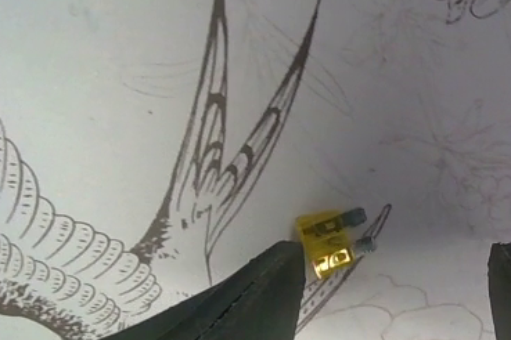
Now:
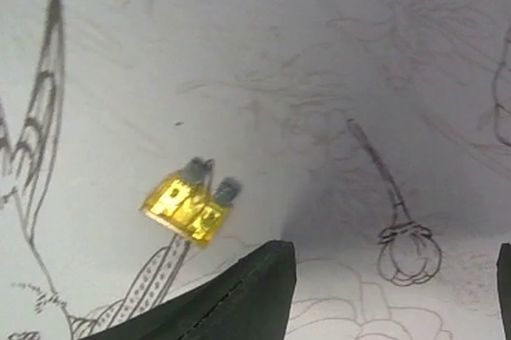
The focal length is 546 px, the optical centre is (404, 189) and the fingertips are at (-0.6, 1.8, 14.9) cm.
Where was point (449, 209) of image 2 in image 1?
out of view
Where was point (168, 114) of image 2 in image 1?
[366, 160]
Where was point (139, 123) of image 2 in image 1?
[338, 164]
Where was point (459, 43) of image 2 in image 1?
out of view
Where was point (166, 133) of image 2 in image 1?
[359, 176]
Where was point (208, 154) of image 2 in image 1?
[388, 200]
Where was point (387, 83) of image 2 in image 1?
out of view
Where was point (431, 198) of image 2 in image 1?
out of view
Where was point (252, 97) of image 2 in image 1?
[442, 156]
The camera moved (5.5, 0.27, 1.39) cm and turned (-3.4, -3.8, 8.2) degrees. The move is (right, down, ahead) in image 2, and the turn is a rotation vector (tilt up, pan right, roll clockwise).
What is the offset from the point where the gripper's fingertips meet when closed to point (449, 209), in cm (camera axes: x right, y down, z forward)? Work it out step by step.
Same point in image 1: out of view, so can't triangulate
Estimated depth ≈ 15.5 cm
Right of the camera = (x - centre x) × depth / focal length = (449 - 404) × 15.5 / 546 = 1.3 cm
Down from the camera = (y - centre y) × depth / focal length = (209 - 189) × 15.5 / 546 = 0.6 cm
Offset = (right, down, depth) - fingertips = (1.3, 0.6, 15.5) - (-0.6, 1.8, 14.9) = (1.9, -1.2, 0.6) cm
Between the fingers? maybe
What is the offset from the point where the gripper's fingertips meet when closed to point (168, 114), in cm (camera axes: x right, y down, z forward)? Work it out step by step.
Same point in image 1: (366, 160)
Lens distortion: small
Corrected for the turn = (366, 160) rotated by (3.4, 3.8, -8.2) degrees = (396, 131)
Parallax in x = 396 - 168 = 228 px
Pixels from centre = 396 - 404 = -8 px
Depth = (focal length × move right - pixels from centre × move ahead) / parallax = (546 × 5.5 - (-8) × 1.39) / 228 = (3003 - (-11.12)) / 228 = 3014.12 / 228 = 13.2 cm
Right of the camera = (x - centre x) × depth / focal length = (168 - 404) × 13.2 / 546 = -5.7 cm
Down from the camera = (y - centre y) × depth / focal length = (114 - 189) × 13.2 / 546 = -1.8 cm
Offset = (right, down, depth) - fingertips = (-5.7, -1.8, 13.2) - (-0.6, 1.8, 14.9) = (-5.1, -3.6, -1.7) cm
Between the fingers? no
